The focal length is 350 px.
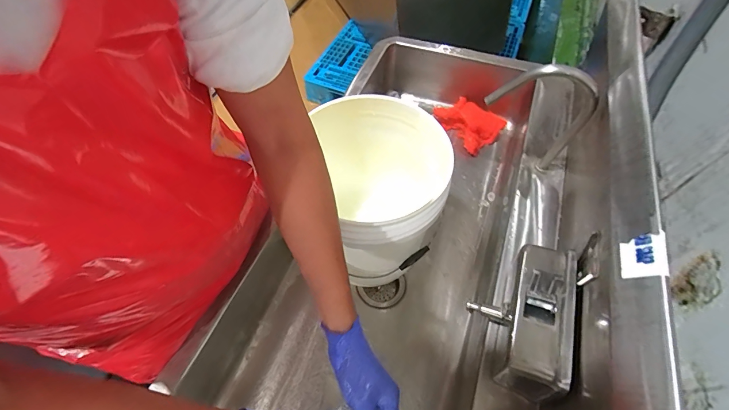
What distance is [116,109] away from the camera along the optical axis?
0.706 feet

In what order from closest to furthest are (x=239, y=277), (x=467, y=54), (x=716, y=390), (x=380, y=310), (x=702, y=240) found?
(x=716, y=390) → (x=702, y=240) → (x=239, y=277) → (x=380, y=310) → (x=467, y=54)

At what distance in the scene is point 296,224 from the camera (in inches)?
16.71

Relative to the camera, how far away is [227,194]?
0.378 meters

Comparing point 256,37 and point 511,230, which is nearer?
point 256,37

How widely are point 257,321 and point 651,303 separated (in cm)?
68.6

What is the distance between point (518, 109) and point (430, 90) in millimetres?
277

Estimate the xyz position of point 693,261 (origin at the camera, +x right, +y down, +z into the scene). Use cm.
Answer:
(42.5, 7.3, 45.1)

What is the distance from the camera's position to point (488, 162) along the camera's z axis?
3.363 feet

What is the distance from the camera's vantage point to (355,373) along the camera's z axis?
452 mm

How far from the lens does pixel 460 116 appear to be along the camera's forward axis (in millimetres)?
1045

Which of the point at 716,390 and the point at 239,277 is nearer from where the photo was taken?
the point at 716,390

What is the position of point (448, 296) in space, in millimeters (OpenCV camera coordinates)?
(192, 210, 799)

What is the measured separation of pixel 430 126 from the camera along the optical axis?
0.660 meters

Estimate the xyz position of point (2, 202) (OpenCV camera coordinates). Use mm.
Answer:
(-197, -1, 189)

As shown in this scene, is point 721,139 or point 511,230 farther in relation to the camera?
point 511,230

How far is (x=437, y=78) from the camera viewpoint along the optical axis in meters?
1.099

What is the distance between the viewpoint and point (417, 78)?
112.4 cm

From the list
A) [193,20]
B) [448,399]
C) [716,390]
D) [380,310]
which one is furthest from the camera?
[380,310]

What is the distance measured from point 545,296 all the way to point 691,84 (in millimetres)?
461

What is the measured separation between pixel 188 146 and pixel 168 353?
40.6 centimetres

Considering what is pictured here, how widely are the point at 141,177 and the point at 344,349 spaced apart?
32.3cm

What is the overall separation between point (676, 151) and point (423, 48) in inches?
26.56
